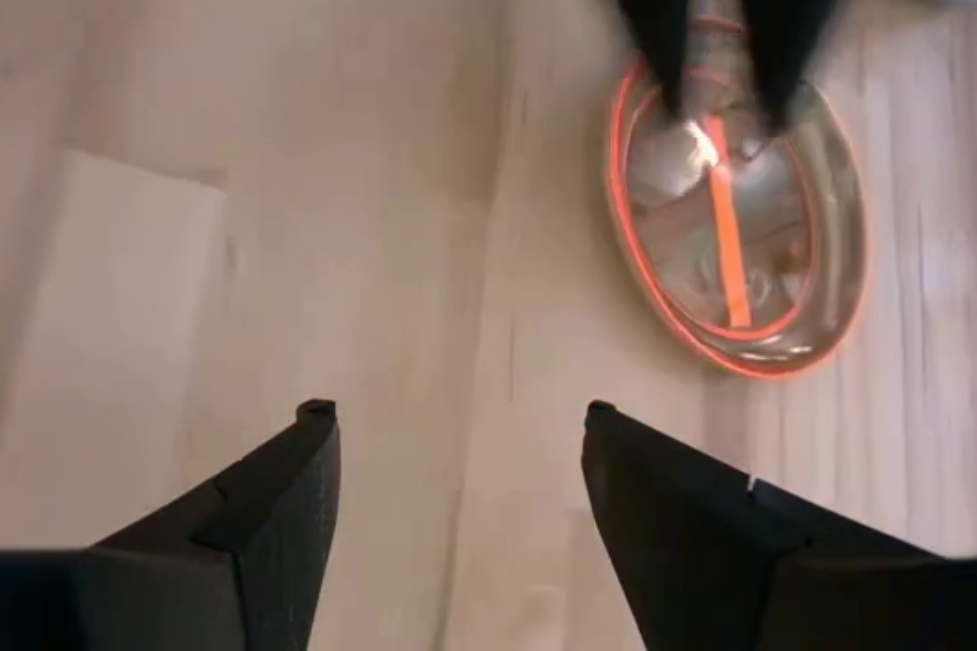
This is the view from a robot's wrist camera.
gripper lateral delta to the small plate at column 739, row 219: right: 138 millimeters
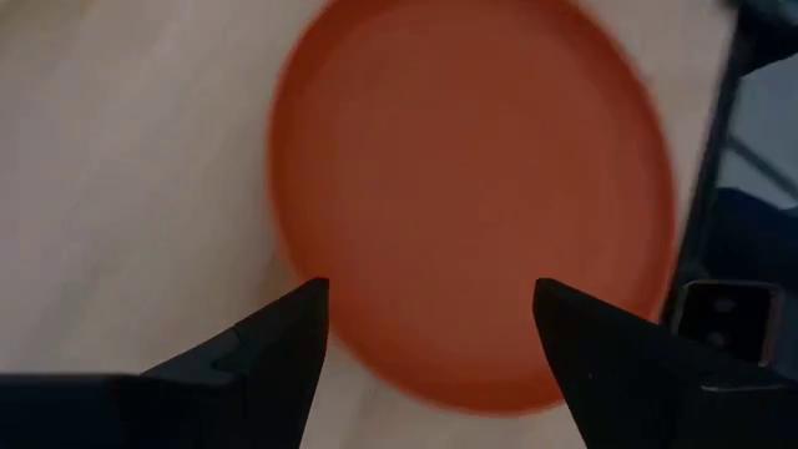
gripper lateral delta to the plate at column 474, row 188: right: 23 millimeters
